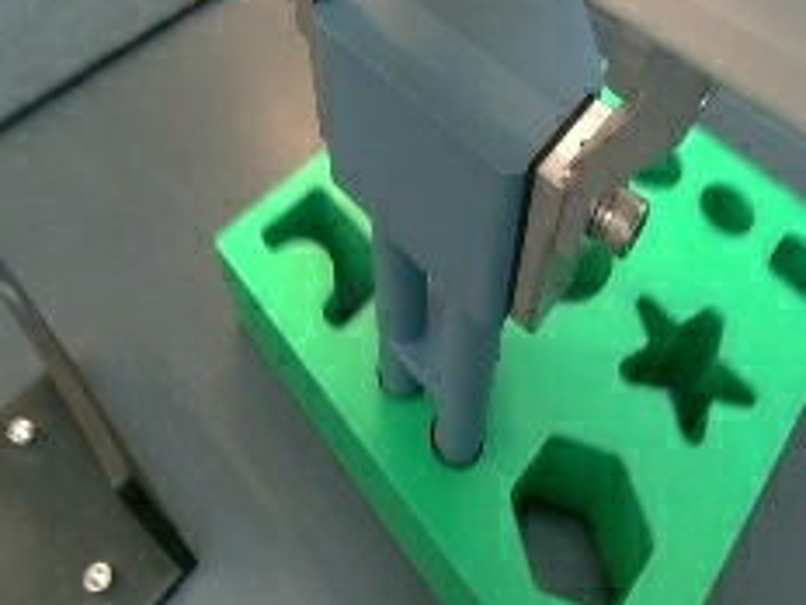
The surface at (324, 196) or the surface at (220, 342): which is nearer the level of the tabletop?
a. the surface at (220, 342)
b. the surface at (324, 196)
a.
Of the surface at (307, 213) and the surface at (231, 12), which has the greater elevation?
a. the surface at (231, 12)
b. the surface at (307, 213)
b.
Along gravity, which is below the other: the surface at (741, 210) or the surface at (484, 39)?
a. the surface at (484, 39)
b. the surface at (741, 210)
b.
